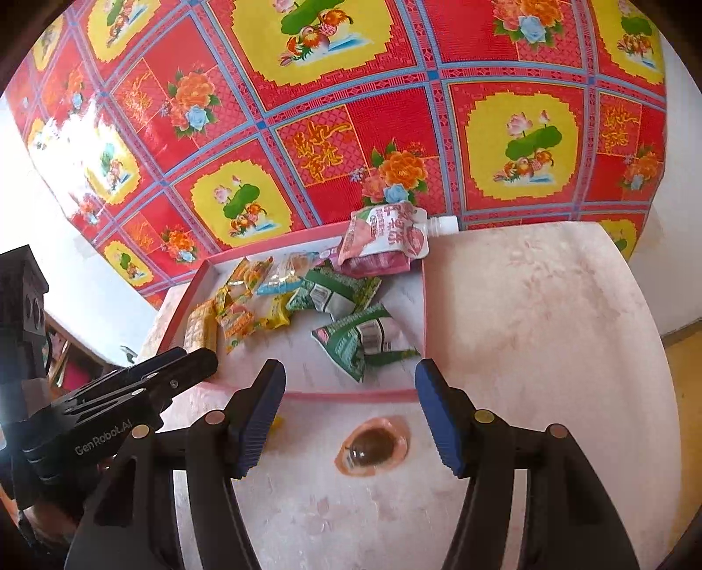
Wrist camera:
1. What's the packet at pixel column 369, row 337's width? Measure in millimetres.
About 52 mm
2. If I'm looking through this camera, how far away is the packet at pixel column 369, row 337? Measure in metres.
About 0.174 m
